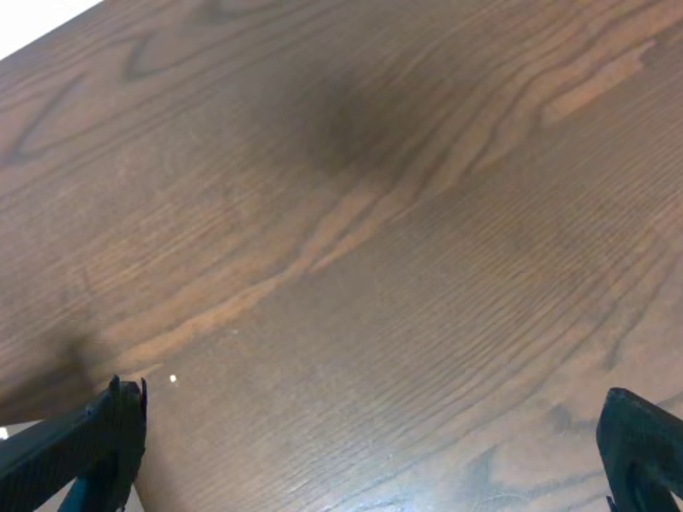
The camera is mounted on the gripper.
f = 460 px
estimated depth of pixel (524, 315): 34 cm
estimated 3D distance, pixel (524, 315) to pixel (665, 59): 25 cm
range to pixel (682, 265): 33 cm
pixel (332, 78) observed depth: 41 cm
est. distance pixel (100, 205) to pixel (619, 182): 44 cm
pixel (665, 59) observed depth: 36 cm
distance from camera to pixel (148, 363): 38 cm
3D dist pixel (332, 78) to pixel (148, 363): 28 cm
